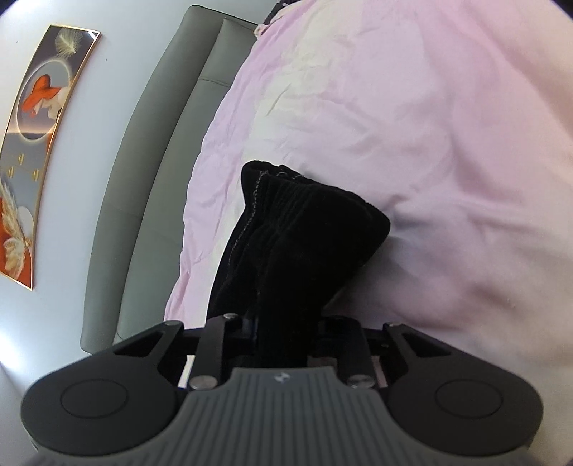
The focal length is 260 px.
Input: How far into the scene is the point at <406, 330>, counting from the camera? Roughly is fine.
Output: 8 centimeters
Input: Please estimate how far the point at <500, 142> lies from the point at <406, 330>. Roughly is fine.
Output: 8 centimeters
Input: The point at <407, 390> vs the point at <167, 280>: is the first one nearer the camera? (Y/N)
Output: Y
